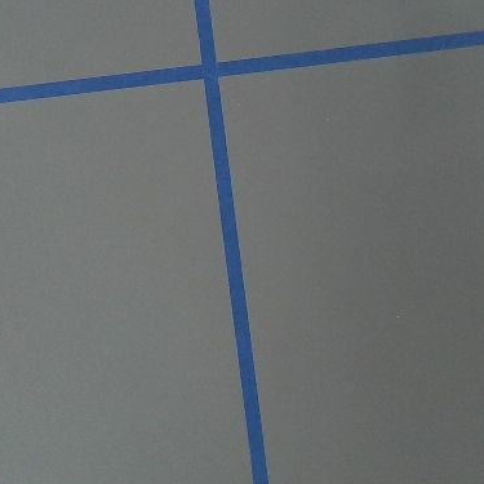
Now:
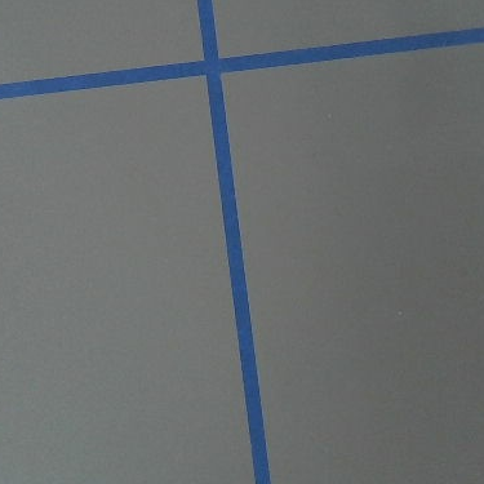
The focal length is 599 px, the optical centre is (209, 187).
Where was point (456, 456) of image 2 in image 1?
[455, 459]
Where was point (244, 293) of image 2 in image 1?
[243, 297]
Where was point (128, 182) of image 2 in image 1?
[126, 186]
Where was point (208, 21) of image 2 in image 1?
[206, 25]
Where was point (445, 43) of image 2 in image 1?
[443, 46]
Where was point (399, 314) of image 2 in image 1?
[397, 317]
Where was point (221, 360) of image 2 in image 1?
[219, 364]
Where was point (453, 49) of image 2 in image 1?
[451, 52]
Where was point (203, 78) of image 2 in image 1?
[201, 82]
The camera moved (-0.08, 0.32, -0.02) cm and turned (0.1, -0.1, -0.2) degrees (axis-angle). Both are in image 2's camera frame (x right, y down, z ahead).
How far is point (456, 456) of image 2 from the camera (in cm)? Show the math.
In image 1: (455, 459)
Lens distortion: small
With the camera's turn undone = (455, 459) rotated by (-0.1, 0.1, 0.2) degrees = (455, 461)
Parallax in y = 461 - 456 = 5 px, too small to triangulate
Estimated depth: about 40.0 cm
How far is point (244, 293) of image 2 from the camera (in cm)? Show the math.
In image 1: (243, 297)
Lens distortion: small
With the camera's turn undone = (243, 297) rotated by (-0.1, 0.1, 0.2) degrees = (244, 298)
Parallax in y = 298 - 293 = 5 px, too small to triangulate
Estimated depth: about 40.4 cm
